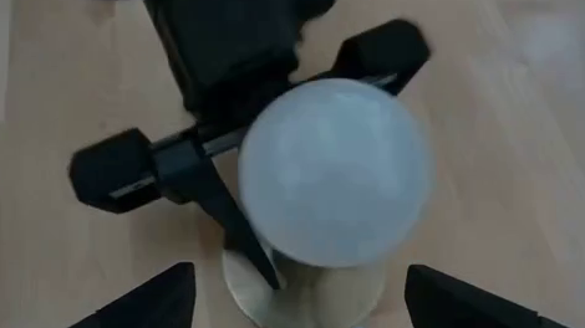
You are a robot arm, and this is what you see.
What lateral offset separates the lightbulb from the gripper's fingertips, in cm? Count right as positive.
+1.2
How far ahead of the fingertips is the lightbulb, measured along the gripper's pointing direction, in cm?
2.7
